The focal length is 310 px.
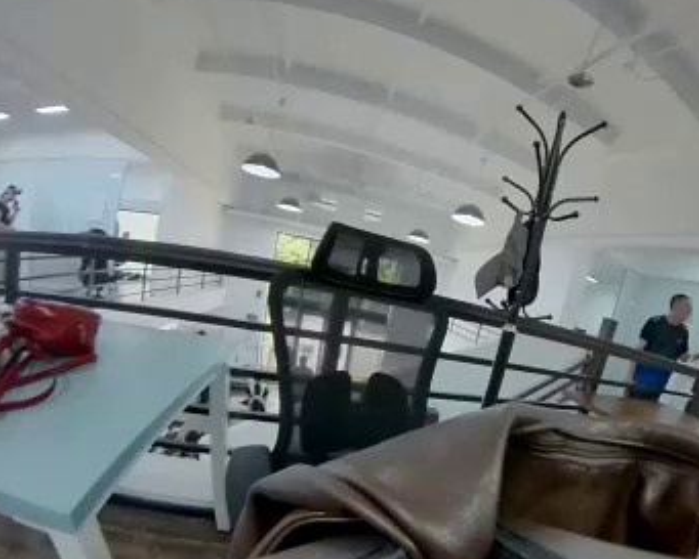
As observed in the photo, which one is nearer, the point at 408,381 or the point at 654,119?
the point at 408,381

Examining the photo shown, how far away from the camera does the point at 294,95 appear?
450.4 centimetres

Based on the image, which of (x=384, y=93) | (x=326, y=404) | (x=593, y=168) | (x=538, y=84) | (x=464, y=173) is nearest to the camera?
(x=326, y=404)

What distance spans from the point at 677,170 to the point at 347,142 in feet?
14.791

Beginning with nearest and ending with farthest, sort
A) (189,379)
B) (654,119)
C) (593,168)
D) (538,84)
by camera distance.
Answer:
(189,379) → (654,119) → (538,84) → (593,168)

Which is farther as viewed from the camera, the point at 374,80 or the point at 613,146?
the point at 374,80

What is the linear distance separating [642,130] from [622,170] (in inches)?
25.14

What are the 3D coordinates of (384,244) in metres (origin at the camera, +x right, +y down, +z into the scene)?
(0.097, -0.102, 0.916)

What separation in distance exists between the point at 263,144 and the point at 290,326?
537.5 centimetres

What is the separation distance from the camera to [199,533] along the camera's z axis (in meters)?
0.953

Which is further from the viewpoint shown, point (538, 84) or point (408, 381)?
point (538, 84)

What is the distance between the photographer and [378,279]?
2.894 feet

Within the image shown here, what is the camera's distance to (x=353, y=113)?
15.199 ft

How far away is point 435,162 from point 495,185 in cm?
108.0

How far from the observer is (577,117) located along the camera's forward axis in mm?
2898

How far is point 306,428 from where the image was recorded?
2.432 ft

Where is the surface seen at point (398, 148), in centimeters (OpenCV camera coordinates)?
(70.7, -215.7, 508.0)

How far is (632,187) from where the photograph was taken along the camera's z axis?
266.5cm

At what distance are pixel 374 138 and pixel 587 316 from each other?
4.296m

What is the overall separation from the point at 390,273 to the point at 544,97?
349.3 cm

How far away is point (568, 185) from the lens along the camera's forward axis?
12.308ft

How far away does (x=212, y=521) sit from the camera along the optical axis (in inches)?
39.23

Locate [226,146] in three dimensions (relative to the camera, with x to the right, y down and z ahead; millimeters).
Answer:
(-2172, -2325, 5571)
